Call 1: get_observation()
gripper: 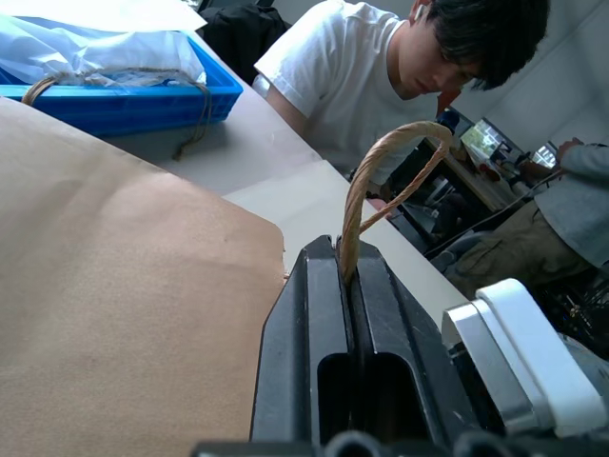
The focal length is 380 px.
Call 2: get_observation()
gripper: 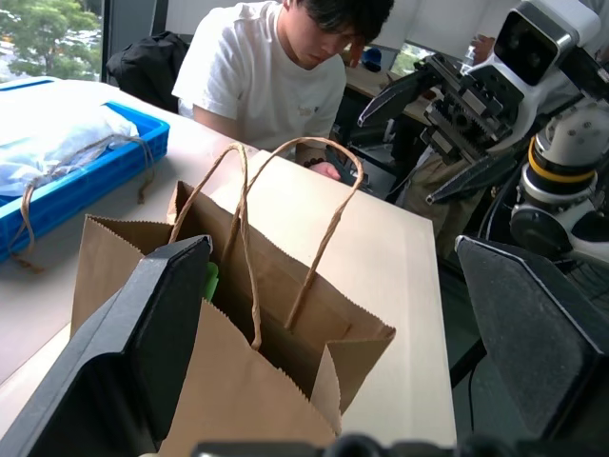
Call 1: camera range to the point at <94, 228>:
5.4in
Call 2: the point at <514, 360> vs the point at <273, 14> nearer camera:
the point at <514, 360>
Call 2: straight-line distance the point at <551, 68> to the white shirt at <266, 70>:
28.8in
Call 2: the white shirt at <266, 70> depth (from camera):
34.2in
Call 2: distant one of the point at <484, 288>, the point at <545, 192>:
the point at <545, 192>
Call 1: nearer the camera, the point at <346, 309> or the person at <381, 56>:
the point at <346, 309>
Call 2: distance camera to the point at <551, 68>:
9.2in
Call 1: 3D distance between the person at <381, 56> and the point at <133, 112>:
22.1in
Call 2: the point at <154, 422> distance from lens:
2.7in
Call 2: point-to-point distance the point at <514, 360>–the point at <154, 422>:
2.8in
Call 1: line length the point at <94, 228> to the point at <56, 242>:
0.6in
